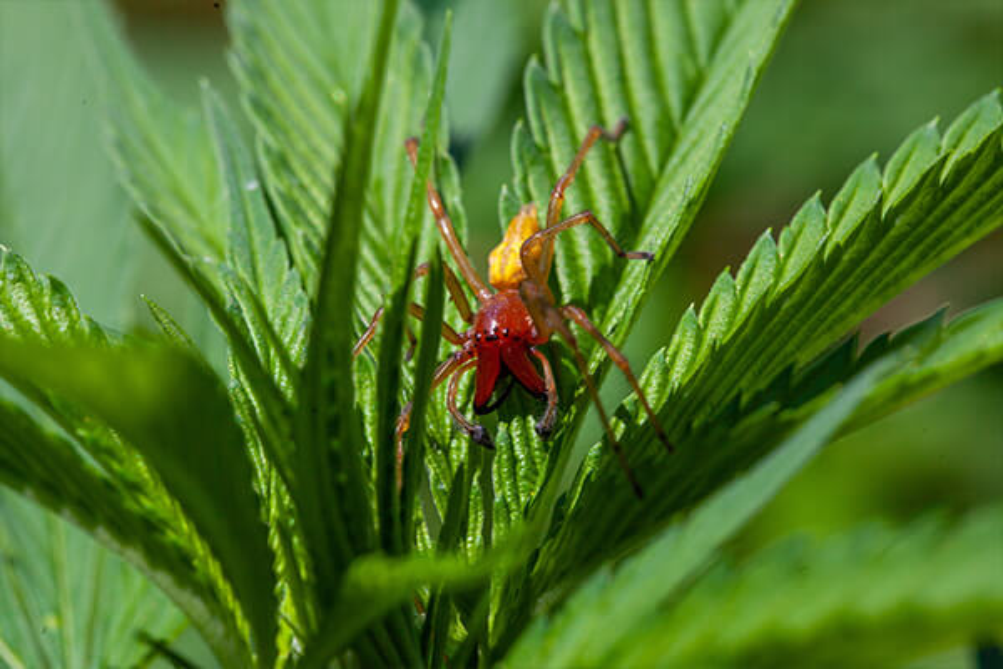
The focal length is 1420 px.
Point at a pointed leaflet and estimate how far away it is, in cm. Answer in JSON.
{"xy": [397, 330], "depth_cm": 9.3}
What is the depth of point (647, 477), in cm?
10.1
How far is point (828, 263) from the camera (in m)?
0.11
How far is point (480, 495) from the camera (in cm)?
10.9
